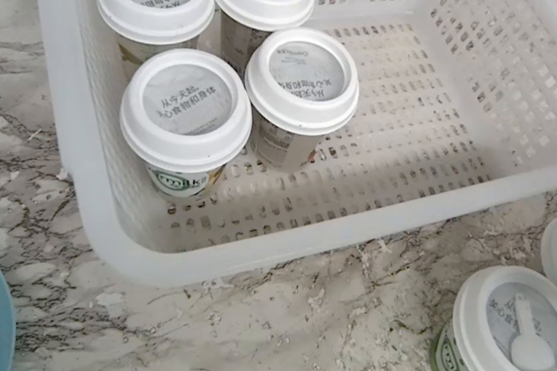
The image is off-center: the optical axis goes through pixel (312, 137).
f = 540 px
What are the coordinates, in mm, of the yogurt cup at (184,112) in a camera-centered frame with axes x right, y up, z backward? -> (-74, 21, -290)
